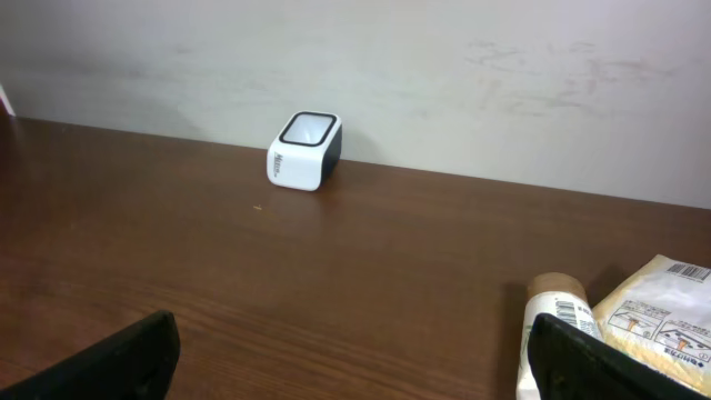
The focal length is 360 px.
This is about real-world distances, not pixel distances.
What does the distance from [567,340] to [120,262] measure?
437mm

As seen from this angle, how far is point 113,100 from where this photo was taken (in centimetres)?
76.6

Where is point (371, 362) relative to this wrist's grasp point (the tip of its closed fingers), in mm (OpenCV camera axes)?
(16, 97, 195)

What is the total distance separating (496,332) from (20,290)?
458 millimetres

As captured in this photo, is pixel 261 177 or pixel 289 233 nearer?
pixel 289 233

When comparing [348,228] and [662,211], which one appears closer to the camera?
[348,228]

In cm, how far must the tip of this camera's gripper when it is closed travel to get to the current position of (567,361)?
5.0

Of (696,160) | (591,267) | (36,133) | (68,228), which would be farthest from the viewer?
(36,133)

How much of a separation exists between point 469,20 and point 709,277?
40.1 centimetres

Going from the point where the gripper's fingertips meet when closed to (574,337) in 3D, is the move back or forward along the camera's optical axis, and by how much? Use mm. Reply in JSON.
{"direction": "back", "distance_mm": 18}

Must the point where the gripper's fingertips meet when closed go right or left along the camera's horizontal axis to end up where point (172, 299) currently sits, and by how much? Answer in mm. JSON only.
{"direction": "left", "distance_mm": 174}

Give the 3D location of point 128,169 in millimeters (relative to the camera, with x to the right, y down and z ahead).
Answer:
(-382, -50, 610)

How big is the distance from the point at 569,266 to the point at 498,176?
0.226 meters

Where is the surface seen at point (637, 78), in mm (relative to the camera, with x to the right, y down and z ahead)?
(383, -162, 480)

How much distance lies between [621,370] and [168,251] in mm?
436

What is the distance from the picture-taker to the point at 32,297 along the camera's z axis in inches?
13.58

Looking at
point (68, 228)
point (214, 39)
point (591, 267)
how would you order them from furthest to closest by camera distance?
point (214, 39)
point (68, 228)
point (591, 267)

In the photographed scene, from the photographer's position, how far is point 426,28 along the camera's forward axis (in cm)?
52.7

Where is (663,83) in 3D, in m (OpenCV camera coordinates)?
(0.414, -0.153, 0.475)

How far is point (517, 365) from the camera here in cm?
29.0

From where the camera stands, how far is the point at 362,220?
483 mm

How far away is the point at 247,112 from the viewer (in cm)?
68.5

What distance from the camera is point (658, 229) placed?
476mm

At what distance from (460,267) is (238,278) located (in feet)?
0.787

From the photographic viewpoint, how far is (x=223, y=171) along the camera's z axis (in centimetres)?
60.8

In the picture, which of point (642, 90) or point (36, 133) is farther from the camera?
point (36, 133)

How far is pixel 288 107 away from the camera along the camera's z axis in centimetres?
65.5
